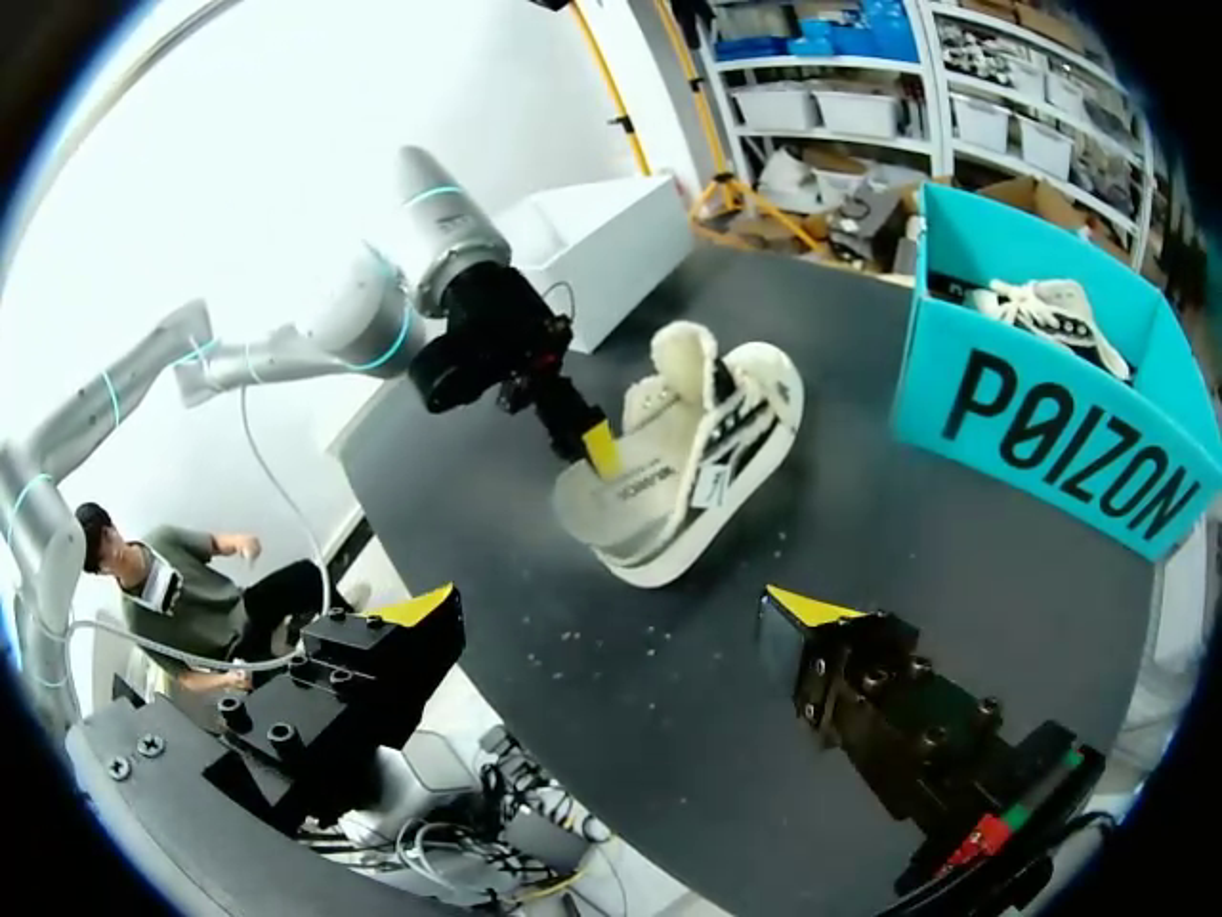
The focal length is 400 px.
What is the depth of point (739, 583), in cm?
29.5
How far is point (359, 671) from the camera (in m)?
0.060
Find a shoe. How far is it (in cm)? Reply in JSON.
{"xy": [711, 425], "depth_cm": 27.1}
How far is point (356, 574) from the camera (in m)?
1.495
